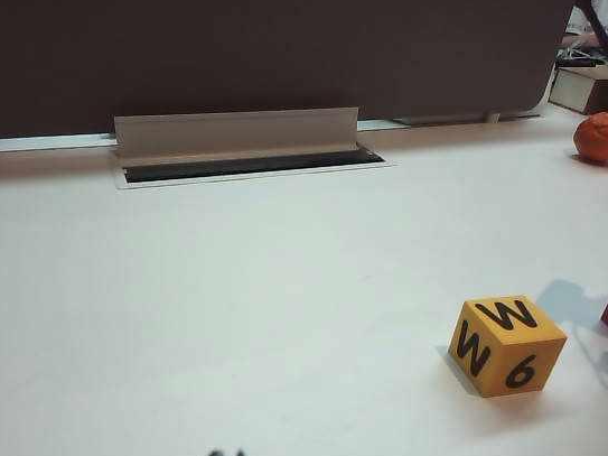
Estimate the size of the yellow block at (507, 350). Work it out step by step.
True size ≈ 6.8 cm
Edge pixels: (503, 297), (511, 393)
Apparent size = √((511 - 503)² + (393 - 297)²) = 96 px
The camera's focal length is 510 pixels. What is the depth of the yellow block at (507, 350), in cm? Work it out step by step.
Depth = focal length · true size / apparent size = 510 · 6.8 / 96 = 36.1 cm
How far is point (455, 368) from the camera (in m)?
0.38
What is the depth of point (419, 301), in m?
0.45
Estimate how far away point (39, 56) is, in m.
0.63
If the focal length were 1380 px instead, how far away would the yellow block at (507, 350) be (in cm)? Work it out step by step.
Depth = focal length · true size / apparent size = 1380 · 6.8 / 96 = 97.8 cm
